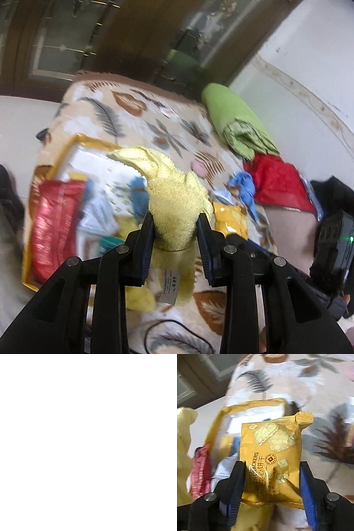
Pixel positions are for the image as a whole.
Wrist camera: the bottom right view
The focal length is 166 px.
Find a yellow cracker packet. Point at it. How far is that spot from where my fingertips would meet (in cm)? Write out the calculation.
Where the fingertips would meet: at (273, 468), depth ≈ 12.9 cm
Yellow cracker packet: at (271, 450), depth ≈ 11.3 cm
Forward = object depth - fingertip depth = 11.3 - 12.9 = -1.6 cm
Right of the fingertips ≈ -0.2 cm
Down from the fingertips ≈ -1.7 cm
Distance = √(forward² + right² + down²) = √((-1.6)² + (-0.2)² + (-1.7)²) = 2.3 cm
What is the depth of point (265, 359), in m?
0.580
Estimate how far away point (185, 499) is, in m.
0.132
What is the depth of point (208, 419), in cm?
141.8
